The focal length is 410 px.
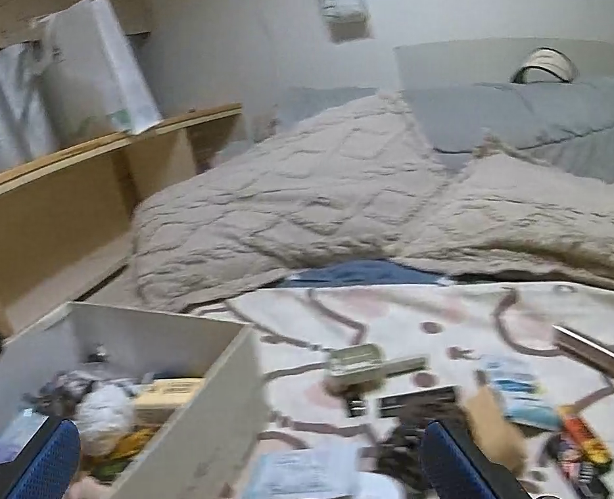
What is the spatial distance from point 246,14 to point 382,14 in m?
0.450

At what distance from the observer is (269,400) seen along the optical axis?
1.321 ft

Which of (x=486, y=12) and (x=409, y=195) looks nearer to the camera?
(x=409, y=195)

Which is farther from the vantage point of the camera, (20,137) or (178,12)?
(178,12)

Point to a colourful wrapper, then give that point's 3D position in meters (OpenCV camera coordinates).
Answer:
(577,438), at (0.229, 0.142, 0.253)

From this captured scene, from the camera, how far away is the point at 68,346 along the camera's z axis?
0.424 metres

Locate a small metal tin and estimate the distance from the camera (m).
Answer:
[354, 359], 0.403 m

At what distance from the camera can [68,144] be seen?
3.127 feet

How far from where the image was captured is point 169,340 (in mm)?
389

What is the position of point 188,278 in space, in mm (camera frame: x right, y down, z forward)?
(-183, 43, 613)

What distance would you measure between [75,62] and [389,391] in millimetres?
958

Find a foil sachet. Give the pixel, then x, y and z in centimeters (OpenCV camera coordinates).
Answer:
(302,473), at (0.0, 17.5, 28.6)

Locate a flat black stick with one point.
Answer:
(419, 396)

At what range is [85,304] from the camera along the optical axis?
0.422 meters

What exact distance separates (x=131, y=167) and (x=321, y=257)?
0.804m

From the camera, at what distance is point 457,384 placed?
364 millimetres

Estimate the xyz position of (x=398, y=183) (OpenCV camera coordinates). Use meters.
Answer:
(0.173, -0.127, 0.751)

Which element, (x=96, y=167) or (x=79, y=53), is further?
(x=96, y=167)

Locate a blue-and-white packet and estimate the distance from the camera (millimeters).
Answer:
(519, 390), 314 millimeters

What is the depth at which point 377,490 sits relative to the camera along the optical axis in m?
0.260

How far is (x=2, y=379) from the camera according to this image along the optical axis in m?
0.331

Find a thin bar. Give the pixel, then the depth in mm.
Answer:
[591, 353], 338 mm
